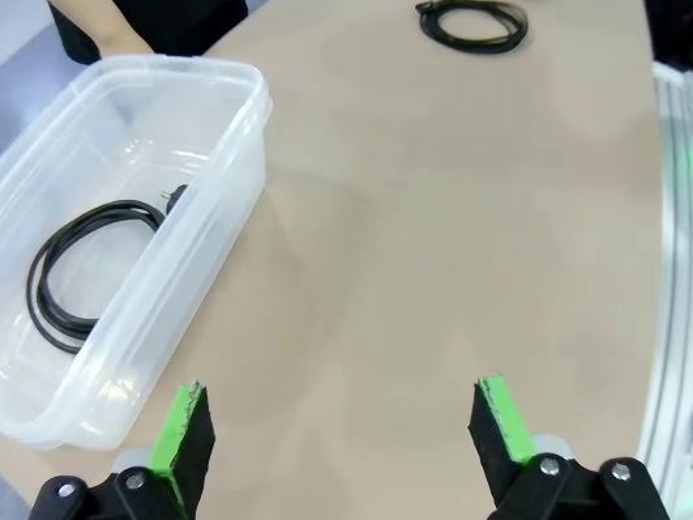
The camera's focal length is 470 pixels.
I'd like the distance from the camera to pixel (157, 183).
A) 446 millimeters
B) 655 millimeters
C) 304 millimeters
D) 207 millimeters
A
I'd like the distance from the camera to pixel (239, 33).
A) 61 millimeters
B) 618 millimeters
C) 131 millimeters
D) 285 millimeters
B
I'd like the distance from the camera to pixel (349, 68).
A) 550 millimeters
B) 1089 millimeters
A
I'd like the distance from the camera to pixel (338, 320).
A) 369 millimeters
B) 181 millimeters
A
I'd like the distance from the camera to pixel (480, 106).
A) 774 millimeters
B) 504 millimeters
B
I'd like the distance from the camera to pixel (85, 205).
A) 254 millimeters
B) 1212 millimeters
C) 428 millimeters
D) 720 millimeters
C
